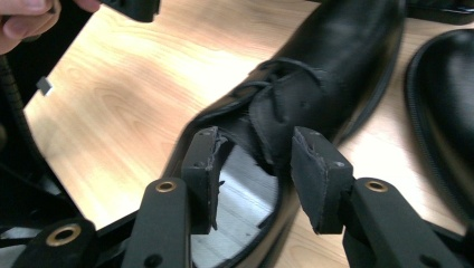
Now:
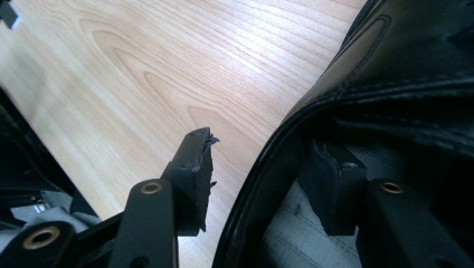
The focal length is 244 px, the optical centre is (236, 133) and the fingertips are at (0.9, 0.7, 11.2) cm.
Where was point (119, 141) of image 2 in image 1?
[113, 170]
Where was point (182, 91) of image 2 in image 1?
[158, 132]
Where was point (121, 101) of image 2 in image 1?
[117, 141]
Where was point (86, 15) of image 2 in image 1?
[99, 84]
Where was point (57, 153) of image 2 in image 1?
[66, 182]
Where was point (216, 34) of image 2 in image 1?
[182, 95]
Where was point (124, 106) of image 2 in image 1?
[119, 145]
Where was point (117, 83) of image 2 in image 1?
[116, 129]
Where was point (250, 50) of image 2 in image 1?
[202, 105]
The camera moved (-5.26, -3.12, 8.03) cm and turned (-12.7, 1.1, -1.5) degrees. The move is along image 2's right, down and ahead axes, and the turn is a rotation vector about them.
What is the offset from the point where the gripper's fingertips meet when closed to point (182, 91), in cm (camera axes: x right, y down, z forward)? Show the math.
Same point in image 1: (158, 132)
Lens distortion: small
Without the rotation = (158, 132) rotated by (12.7, -1.1, 1.5) degrees = (151, 75)
Disparity in x = 151 − 182 = -31 px
Pixels from centre = 151 − 236 = -85 px
Depth = (focal length × move right − pixels from centre × move ahead) / disparity = (244 × (-5.26) − (-85) × 8.03) / (-31) = (-1283.44 − (-682.55)) / (-31) = -600.89 / (-31) = 19.4 cm
Right of the camera = (x − centre x) × depth / focal length = (182 − 236) × 19.4 / 244 = -4.3 cm
Down from the camera = (y − centre y) × depth / focal length = (91 − 133) × 19.4 / 244 = -3.3 cm
From the fingertips = (right, down, depth) − fingertips = (-4.3, -3.3, 19.4) − (0.9, 0.7, 11.2) = (-5.2, -4.0, 8.2) cm
Is that point where the fingertips would close? no
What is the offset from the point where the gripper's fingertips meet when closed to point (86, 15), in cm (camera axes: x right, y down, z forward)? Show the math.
Same point in image 1: (99, 84)
Lens distortion: small
Without the rotation = (99, 84) rotated by (12.7, -1.1, 1.5) degrees = (84, 19)
Disparity in y = 19 − 15 = 4 px, too small to triangulate
Estimated depth ≈ 25.5 cm
Right of the camera ≈ -15.8 cm
Down from the camera ≈ -12.6 cm
From the fingertips = (right, down, depth) − fingertips = (-15.8, -12.6, 25.5) − (0.9, 0.7, 11.2) = (-16.7, -13.3, 14.3) cm
Is that point where the fingertips would close? no
